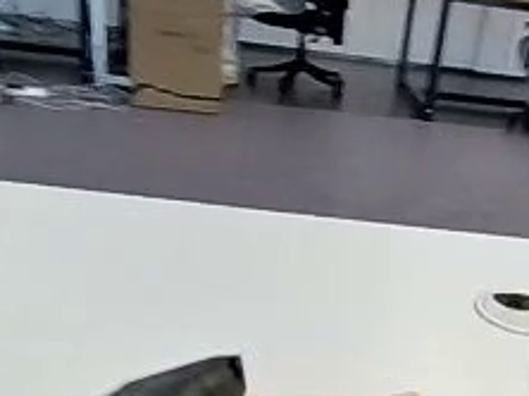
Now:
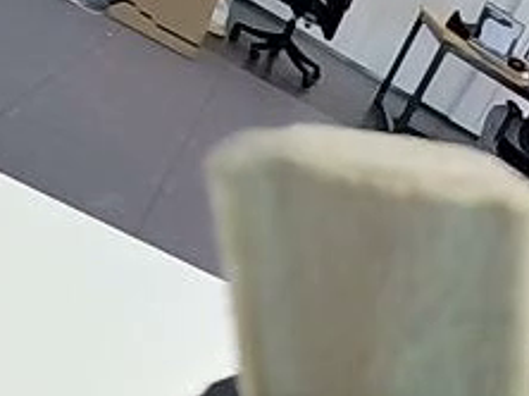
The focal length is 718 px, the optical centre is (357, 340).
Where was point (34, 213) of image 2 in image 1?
[127, 213]
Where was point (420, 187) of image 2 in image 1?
moved
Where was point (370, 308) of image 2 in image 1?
out of view
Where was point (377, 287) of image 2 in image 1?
out of view
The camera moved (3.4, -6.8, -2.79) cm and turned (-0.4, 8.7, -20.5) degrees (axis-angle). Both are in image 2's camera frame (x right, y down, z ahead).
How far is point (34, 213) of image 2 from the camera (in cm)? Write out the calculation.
In image 1: (127, 213)
Lens distortion: small
Corrected for the turn = (127, 213) rotated by (0.4, -8.7, 20.5) degrees = (67, 104)
Shift in y = 104 - 213 = -109 px
Pixels from centre = 104 - 340 = -236 px
Depth = (focal length * move down - pixels from centre * move ahead) / shift = (718 * (-6.8) - (-236) * (-2.79)) / (-109) = (-4882.4 - 658.44) / (-109) = -5540.84 / (-109) = 50.8 cm
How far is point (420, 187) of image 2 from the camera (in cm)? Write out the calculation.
In image 1: it moved, so can't triangulate
Depth by eye: about 5.4 cm
